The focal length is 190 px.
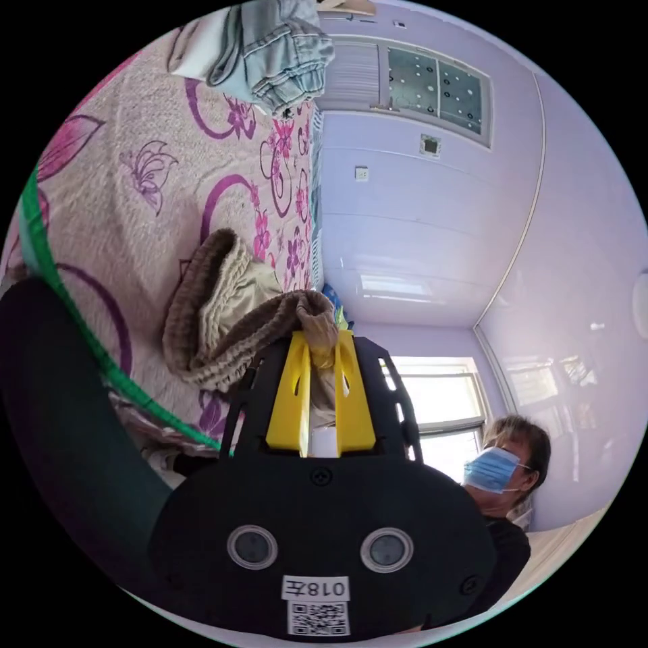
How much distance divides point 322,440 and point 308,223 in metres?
1.769

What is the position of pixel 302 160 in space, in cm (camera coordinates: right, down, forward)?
(-10.0, -71.9, 61.6)

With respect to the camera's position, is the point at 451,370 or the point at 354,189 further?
the point at 451,370

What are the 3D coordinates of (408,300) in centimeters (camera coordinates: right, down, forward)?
(99.1, -35.6, 213.5)

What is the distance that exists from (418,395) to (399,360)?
1.579 feet

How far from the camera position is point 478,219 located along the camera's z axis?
1.293 metres

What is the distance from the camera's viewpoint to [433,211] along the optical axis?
1348 mm

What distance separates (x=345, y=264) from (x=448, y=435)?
229.1 cm

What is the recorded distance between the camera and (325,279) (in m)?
1.996

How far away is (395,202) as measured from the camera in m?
1.342

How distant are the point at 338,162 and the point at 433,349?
2.305 m

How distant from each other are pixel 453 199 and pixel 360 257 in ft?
3.541

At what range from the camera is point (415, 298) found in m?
2.113

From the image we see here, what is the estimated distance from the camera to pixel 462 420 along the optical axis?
1.710m

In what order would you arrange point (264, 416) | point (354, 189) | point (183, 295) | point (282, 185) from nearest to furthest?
point (264, 416)
point (183, 295)
point (282, 185)
point (354, 189)

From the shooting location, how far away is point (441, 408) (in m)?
1.843

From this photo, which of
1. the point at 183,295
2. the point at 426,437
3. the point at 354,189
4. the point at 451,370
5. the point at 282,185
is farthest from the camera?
the point at 451,370

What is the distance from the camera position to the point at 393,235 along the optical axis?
1.581 metres

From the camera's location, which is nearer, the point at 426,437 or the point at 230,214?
the point at 230,214

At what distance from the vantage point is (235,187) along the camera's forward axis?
230 mm

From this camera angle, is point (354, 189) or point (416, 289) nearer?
point (354, 189)

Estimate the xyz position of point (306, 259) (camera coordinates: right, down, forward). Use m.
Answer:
(-0.110, -0.388, 1.005)

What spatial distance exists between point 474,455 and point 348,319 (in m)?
2.445
